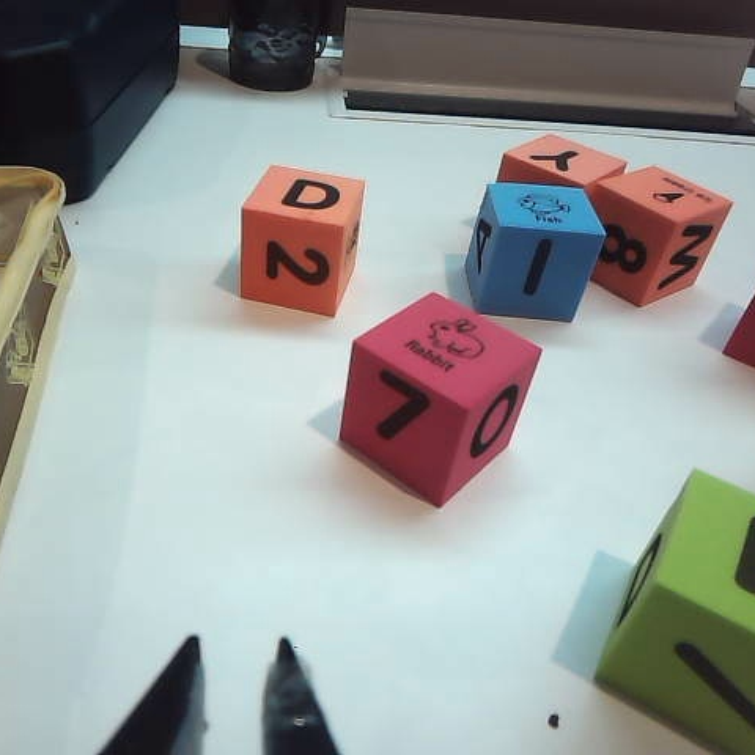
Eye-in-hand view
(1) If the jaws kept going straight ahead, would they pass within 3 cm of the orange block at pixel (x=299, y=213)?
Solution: Yes
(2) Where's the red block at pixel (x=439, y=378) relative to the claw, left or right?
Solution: Right
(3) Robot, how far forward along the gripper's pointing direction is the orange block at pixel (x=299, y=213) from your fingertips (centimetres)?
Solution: 26.1 cm
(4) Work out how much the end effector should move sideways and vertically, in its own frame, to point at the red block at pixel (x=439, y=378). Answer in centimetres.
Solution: 5.3 cm to the right, then 3.9 cm down
